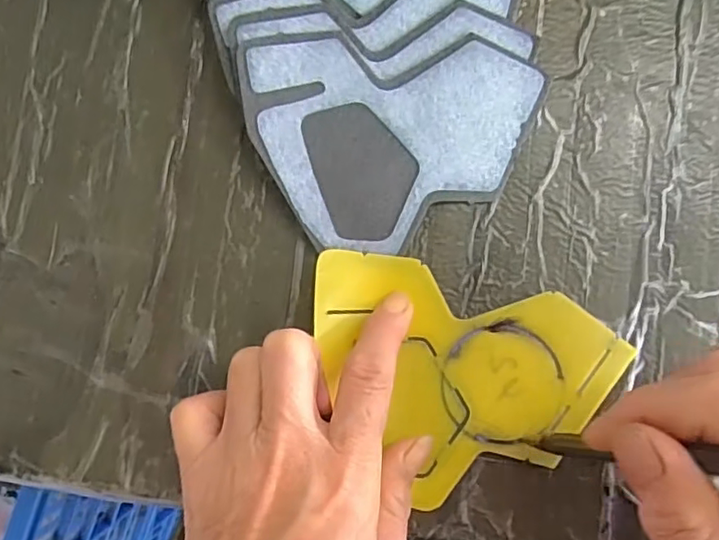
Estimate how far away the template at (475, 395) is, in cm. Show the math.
Endpoints: (319, 351), (637, 351)
Physical size ≈ 12.8 cm
Apparent size = 637 - 319 = 318 px
Focal length ≈ 590 px
Distance = focal length · physical size / apparent size = 590 · 12.8 / 318 = 23.7 cm
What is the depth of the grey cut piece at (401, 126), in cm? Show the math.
Endpoints: (240, 88), (543, 88)
Physical size ≈ 12.8 cm
Apparent size = 543 - 240 = 303 px
Distance = focal length · physical size / apparent size = 590 · 12.8 / 303 = 24.9 cm
